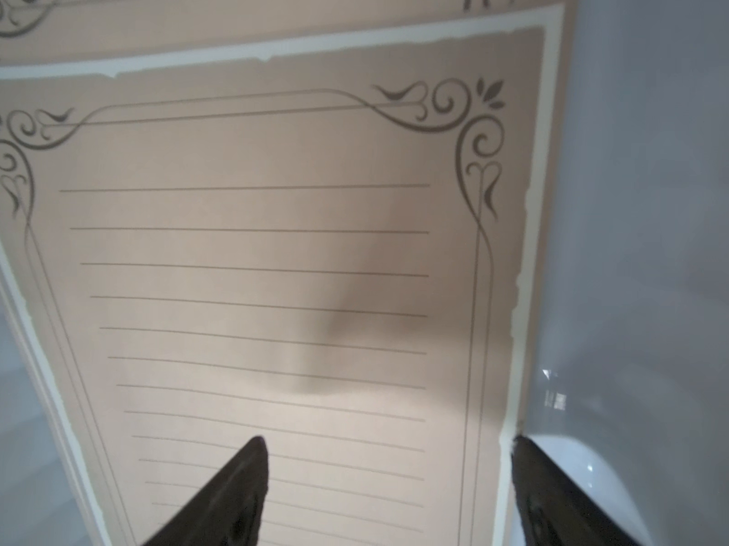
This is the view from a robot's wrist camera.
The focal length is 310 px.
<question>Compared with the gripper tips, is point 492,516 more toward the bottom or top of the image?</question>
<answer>Point 492,516 is closer to the bottom edge than the gripper tips.</answer>
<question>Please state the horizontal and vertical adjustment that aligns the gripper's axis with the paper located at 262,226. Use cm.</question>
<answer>It's 4.0 cm left and 5.8 cm up.</answer>
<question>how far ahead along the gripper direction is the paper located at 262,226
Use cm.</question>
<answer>2.8 cm or so.</answer>
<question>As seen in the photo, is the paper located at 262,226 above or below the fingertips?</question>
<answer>The paper located at 262,226 appears above the fingertips in the photo.</answer>
